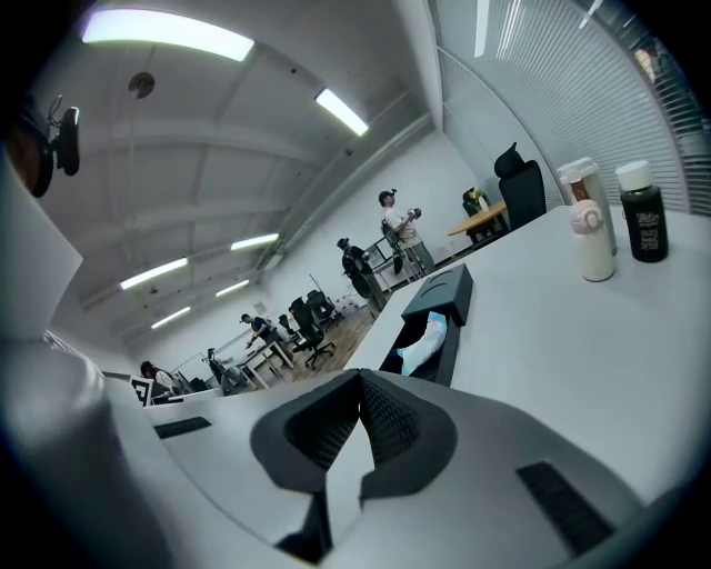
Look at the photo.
The actual distance between the surface at (x=448, y=380) and the surface at (x=464, y=250) is close to 365cm.
The surface at (x=430, y=138) is farther from the camera than the surface at (x=448, y=380) by 243cm.
The 3D distance between the surface at (x=414, y=357) and the surface at (x=288, y=141) comes to 361cm.
The surface at (x=343, y=337) lies at roughly 325cm from the camera.
Subtracting the depth of the surface at (x=414, y=357) from that of the surface at (x=288, y=141) gives 199cm.
The surface at (x=441, y=222) has a depth from the camera of 317cm.
